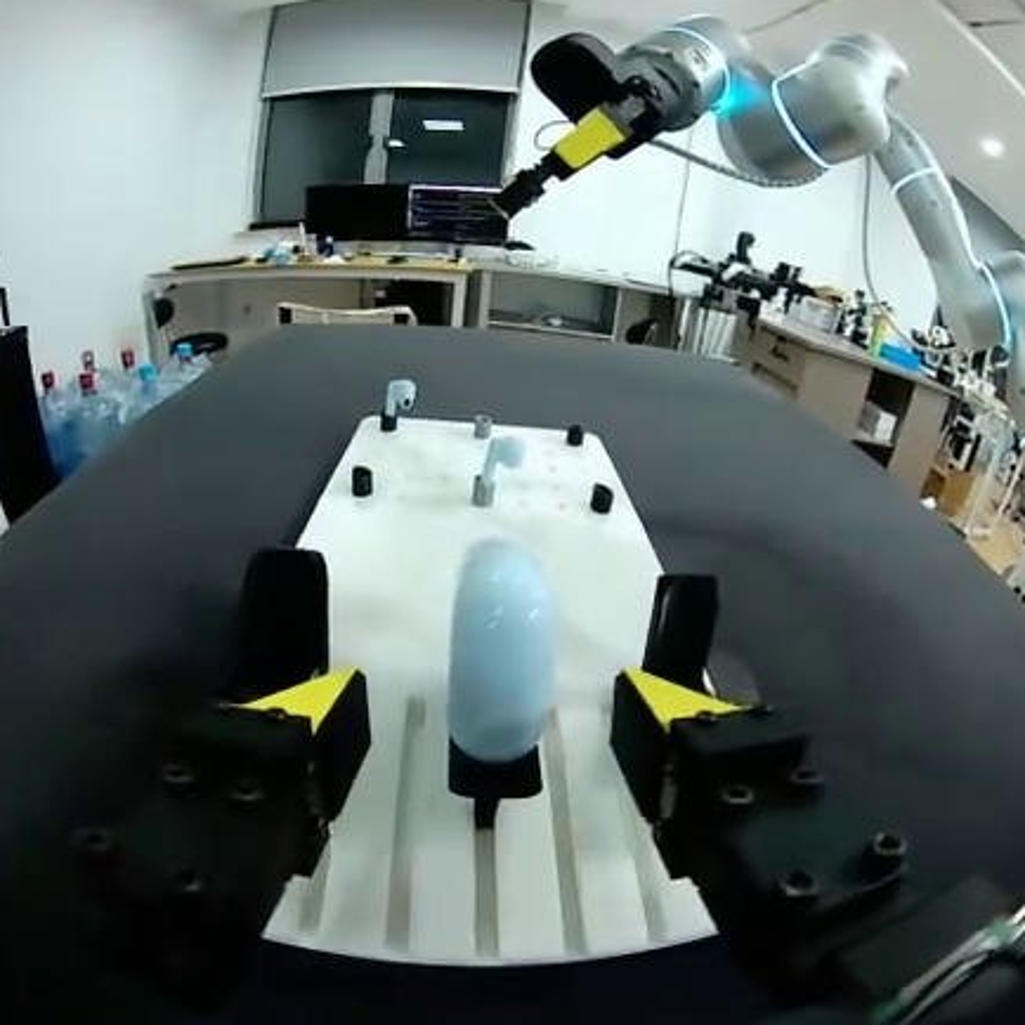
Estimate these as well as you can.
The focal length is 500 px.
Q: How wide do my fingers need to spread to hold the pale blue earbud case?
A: 2.2 centimeters.
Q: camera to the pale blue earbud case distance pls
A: 9.7 centimeters.
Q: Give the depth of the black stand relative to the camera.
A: 9.6 centimeters.
